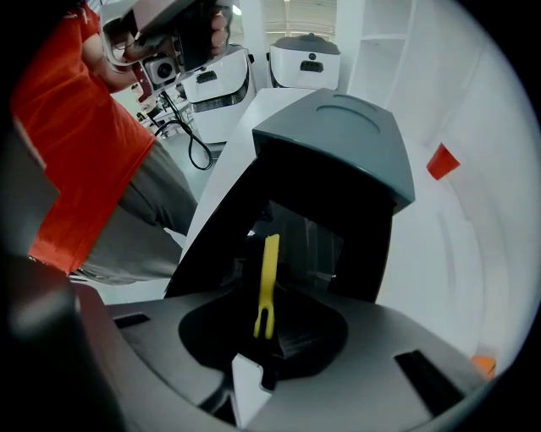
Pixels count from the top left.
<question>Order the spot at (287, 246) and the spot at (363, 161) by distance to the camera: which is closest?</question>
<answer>The spot at (363, 161)</answer>
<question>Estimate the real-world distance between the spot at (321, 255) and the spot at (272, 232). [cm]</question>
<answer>Approx. 5.7 cm</answer>
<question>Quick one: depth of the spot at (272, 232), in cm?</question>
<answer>Approx. 13.6 cm</answer>
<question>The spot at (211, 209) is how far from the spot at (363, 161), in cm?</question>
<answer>Approx. 16.6 cm</answer>
